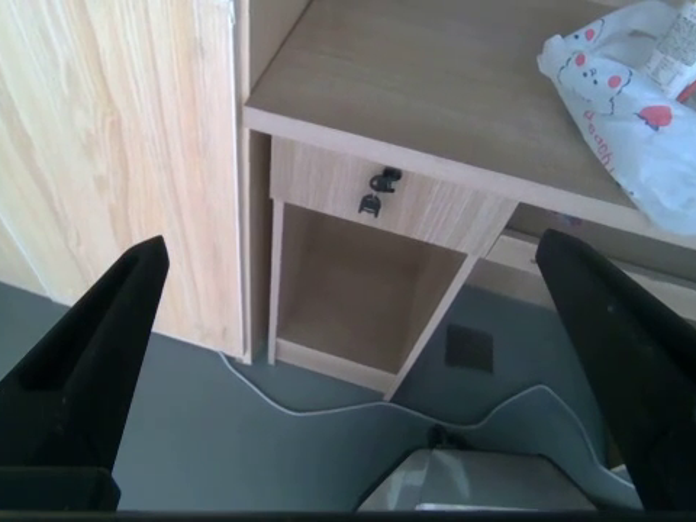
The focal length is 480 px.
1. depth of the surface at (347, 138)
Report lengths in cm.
52.5cm.
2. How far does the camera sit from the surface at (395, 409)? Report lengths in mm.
1064mm.
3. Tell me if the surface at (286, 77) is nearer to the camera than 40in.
Yes.
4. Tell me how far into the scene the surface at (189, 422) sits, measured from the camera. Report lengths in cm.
96.8cm.
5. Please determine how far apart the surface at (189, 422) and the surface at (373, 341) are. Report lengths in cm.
42.1cm.
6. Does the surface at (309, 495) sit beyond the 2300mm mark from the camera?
No.
